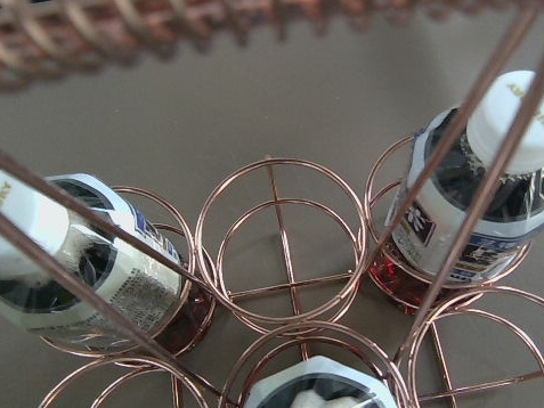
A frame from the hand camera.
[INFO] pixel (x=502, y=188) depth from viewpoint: 187 mm
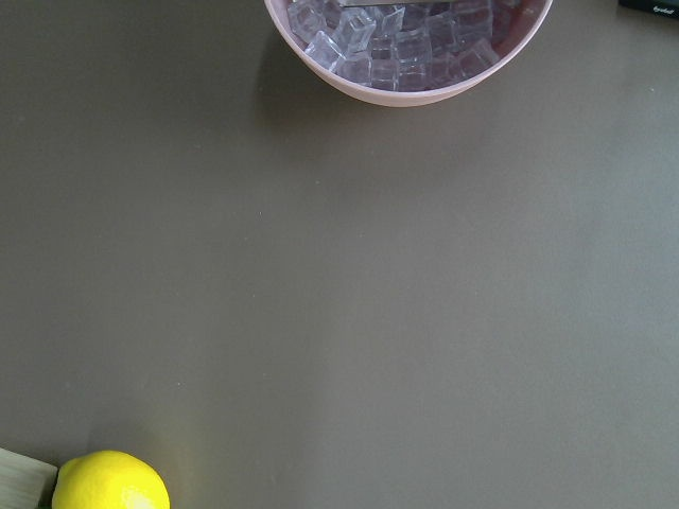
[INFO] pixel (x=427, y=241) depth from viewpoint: 402 mm
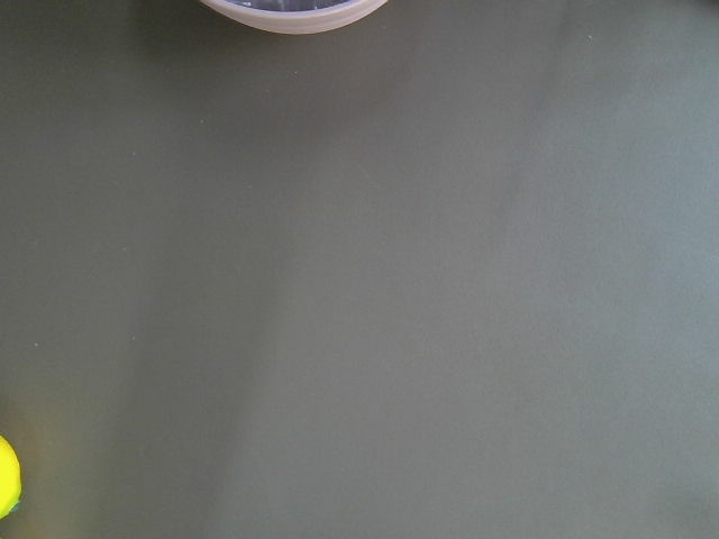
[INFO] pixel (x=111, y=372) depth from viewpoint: 376 mm
